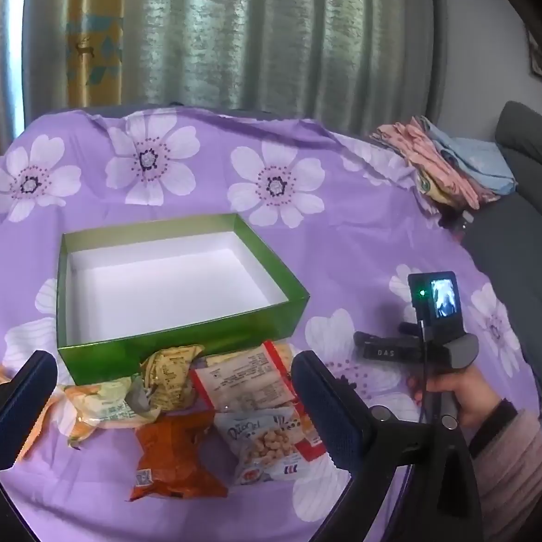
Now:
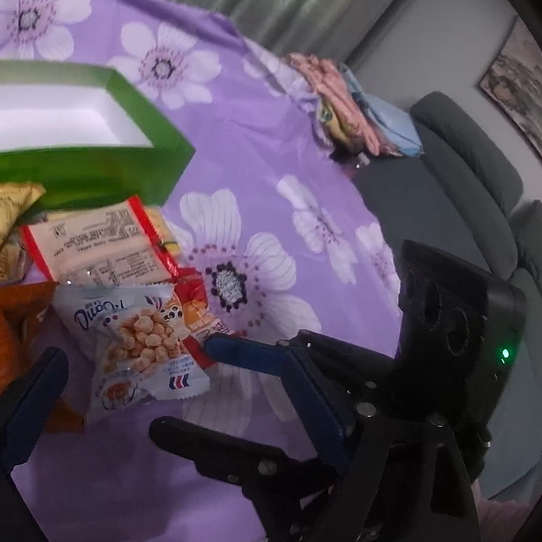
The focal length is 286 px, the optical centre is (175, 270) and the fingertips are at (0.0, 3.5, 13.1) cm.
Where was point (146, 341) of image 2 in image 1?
[271, 446]
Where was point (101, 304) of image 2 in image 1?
[245, 424]
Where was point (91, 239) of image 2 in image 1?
[239, 379]
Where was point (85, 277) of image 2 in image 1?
[235, 404]
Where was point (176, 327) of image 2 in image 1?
[294, 434]
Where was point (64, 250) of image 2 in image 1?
[221, 387]
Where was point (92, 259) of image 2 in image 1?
[240, 392]
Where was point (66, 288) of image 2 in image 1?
[223, 414]
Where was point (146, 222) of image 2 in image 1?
[277, 359]
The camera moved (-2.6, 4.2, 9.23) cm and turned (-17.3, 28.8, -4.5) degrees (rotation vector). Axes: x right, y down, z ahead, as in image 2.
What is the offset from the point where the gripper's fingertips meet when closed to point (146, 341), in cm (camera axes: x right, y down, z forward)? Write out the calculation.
Match in image 1: (271, 446)
Lens distortion: too large to triangulate
Depth by eye ~ 13.5 cm
Right of the camera = (x - centre x) * depth / focal length = (146 - 175) * 13.5 / 286 = -1.4 cm
Down from the camera = (y - centre y) * depth / focal length = (341 - 270) * 13.5 / 286 = 3.4 cm
Offset = (right, down, depth) - fingertips = (-1.4, 3.4, 13.5) - (0.0, 3.5, 13.1) = (-1.4, -0.1, 0.4) cm
Between the fingers? yes
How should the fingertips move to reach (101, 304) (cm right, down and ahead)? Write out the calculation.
Match in image 1: (245, 424)
Lens distortion: too large to triangulate
Depth by eye ~ 14.5 cm
Right of the camera = (x - centre x) * depth / focal length = (101 - 175) * 14.5 / 286 = -3.8 cm
Down from the camera = (y - centre y) * depth / focal length = (304 - 270) * 14.5 / 286 = 1.7 cm
Offset = (right, down, depth) - fingertips = (-3.8, 1.7, 14.5) - (0.0, 3.5, 13.1) = (-3.8, -1.8, 1.4) cm
Between the fingers? no
